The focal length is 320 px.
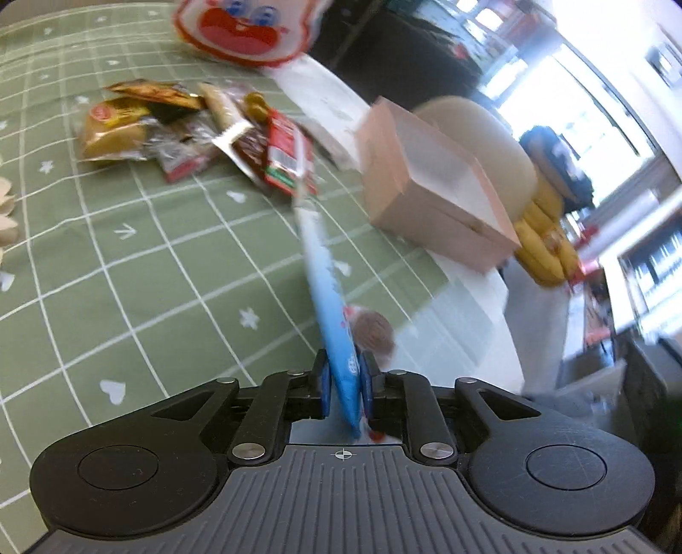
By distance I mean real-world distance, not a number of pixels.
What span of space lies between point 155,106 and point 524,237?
188.9cm

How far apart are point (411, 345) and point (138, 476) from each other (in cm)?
24.8

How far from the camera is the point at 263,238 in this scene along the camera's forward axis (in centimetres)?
24.4

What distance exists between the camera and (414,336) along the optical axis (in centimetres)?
27.7

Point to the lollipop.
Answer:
[373, 332]

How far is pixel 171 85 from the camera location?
0.772ft

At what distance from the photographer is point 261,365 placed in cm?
19.3

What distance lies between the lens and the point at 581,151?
3205mm

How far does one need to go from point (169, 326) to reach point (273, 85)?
37.7 cm

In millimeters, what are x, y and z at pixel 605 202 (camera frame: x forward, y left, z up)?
(3084, -3513, 1074)

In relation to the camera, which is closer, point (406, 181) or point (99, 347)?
point (99, 347)

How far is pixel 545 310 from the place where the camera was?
2.430 metres

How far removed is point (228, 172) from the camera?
26.1 centimetres

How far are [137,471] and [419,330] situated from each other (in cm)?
26.4

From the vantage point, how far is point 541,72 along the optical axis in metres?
2.939

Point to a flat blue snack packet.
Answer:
[328, 298]

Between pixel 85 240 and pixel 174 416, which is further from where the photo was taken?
pixel 85 240

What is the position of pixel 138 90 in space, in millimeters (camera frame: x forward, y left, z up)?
(200, 179, 169)
